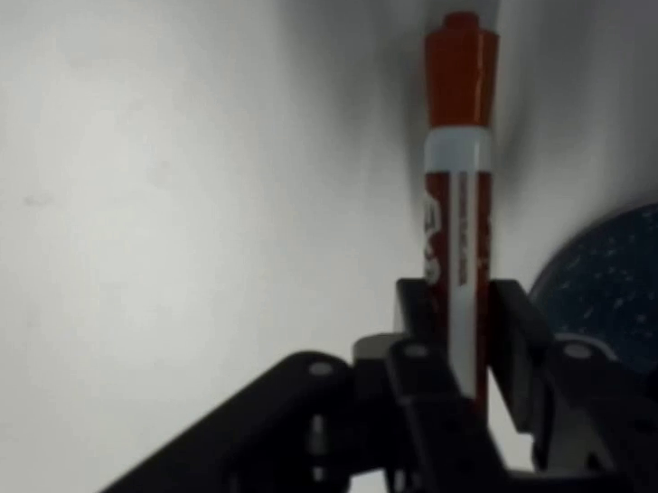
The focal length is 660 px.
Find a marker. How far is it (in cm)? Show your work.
Location: (461, 45)
Edge pixels: (425, 213), (490, 213)
Size in pixels = 490 - 425 = 65 px
Physical size ≈ 1.7 cm
Depth = focal length × physical size / size in pixels = 660 × 1.7 / 65 = 17.3 cm
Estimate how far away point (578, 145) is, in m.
0.196
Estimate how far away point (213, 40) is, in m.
0.168
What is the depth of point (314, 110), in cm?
18.0
